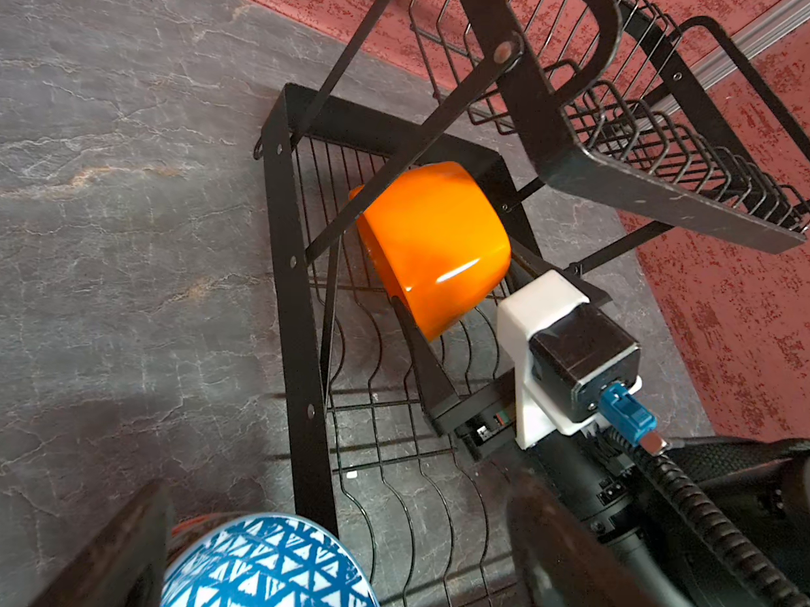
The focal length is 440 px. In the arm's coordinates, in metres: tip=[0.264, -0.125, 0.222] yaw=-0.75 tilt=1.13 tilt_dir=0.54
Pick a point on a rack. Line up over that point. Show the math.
Rack: at (520, 39)
Spot straight below the gripper: (213, 522)
Offset right in the picture: about 0.060 m
Offset up in the picture: about 0.147 m
Picture right, in the arm's axes = (cos(yaw), sin(yaw)) = (cos(-0.75), sin(-0.75)) = (0.732, -0.682)
Picture up, in the arm's axes = (-sin(yaw), cos(yaw)) = (0.682, 0.732)
Move = offset right * picture right + offset up * picture up = 0.060 * (0.732, -0.682) + 0.147 * (0.682, 0.732) = (0.144, 0.067) m
Target = tip + move = (0.264, -0.125) + (0.144, 0.067) = (0.408, -0.058) m
Length of the move = sqrt(0.144^2 + 0.067^2) = 0.159 m
Lined up to begin with (within 0.02 m)? 0.159 >= 0.02, so no
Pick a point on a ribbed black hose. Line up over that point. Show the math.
Ribbed black hose: at (743, 558)
Spot straight below the gripper: (213, 522)
Offset right in the picture: about 0.172 m
Offset up in the picture: about -0.012 m
Picture right, in the arm's axes = (cos(yaw), sin(yaw)) = (cos(-0.75), sin(-0.75)) = (0.732, -0.682)
Picture up, in the arm's axes = (-sin(yaw), cos(yaw)) = (0.682, 0.732)
Move = offset right * picture right + offset up * picture up = 0.172 * (0.732, -0.682) + (-0.012) * (0.682, 0.732) = (0.118, -0.126) m
Target = tip + move = (0.264, -0.125) + (0.118, -0.126) = (0.382, -0.251) m
Length of the move = sqrt(0.118^2 + (-0.126)^2) = 0.173 m
Lined up to begin with (within 0.02 m)? 0.173 >= 0.02, so no
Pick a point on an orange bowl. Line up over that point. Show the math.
Orange bowl: at (433, 235)
Spot straight below the gripper: (213, 522)
Offset right in the picture: about 0.115 m
Offset up in the picture: about 0.151 m
Picture right, in the arm's axes = (cos(yaw), sin(yaw)) = (cos(-0.75), sin(-0.75)) = (0.732, -0.682)
Picture up, in the arm's axes = (-sin(yaw), cos(yaw)) = (0.682, 0.732)
Move = offset right * picture right + offset up * picture up = 0.115 * (0.732, -0.682) + 0.151 * (0.682, 0.732) = (0.187, 0.032) m
Target = tip + move = (0.264, -0.125) + (0.187, 0.032) = (0.451, -0.093) m
Length of the move = sqrt(0.187^2 + 0.032^2) = 0.190 m
Lined up to begin with (within 0.02 m)? 0.190 >= 0.02, so no
